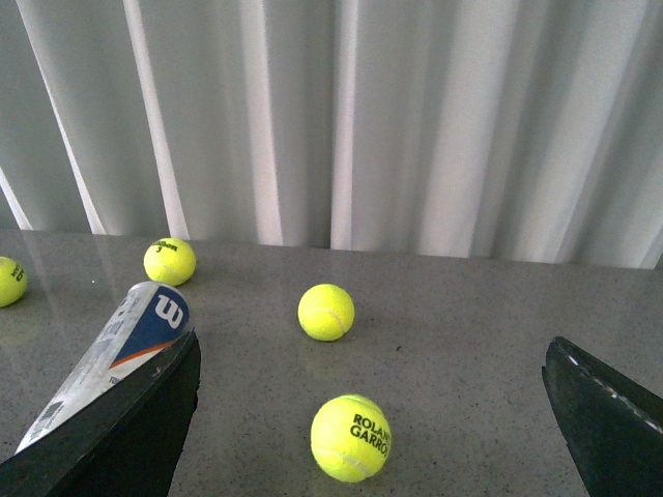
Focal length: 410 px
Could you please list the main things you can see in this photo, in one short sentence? There are four tennis balls, a tube-shaped container, a pale curtain and two dark gripper fingers on a grey surface.
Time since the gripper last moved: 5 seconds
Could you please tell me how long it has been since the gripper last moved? 5 seconds
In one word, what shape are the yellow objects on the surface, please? Round
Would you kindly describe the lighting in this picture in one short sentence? The scene is evenly and softly lit, with no harsh shadows.
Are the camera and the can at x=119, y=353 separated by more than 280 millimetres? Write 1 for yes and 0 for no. 1
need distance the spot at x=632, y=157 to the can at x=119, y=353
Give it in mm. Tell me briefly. About 736 millimetres apart.
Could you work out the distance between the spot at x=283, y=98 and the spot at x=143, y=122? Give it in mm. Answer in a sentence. That's roughly 234 millimetres.
